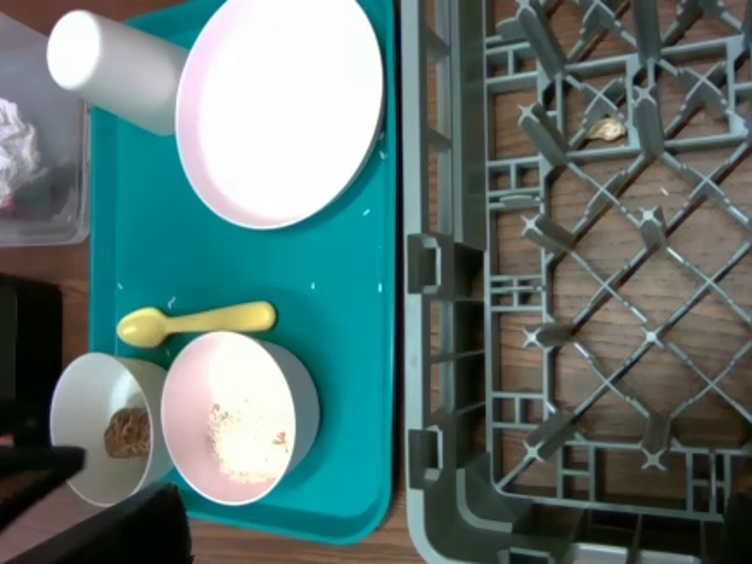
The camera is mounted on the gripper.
> Would cropping away the right half of the photo leave the part of the grey dish rack at (x=495, y=61) in it?
no
> Should a planner that only sees the right half of the picture be able to grasp the grey dish rack at (x=495, y=61)?
yes
> If a rail moved the gripper sideways until it reached the white cup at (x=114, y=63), would it carry the gripper right or left in the camera image?
left
> Starting from the centre of the picture, which direction leads toward the teal tray at (x=178, y=262), right or left?
left
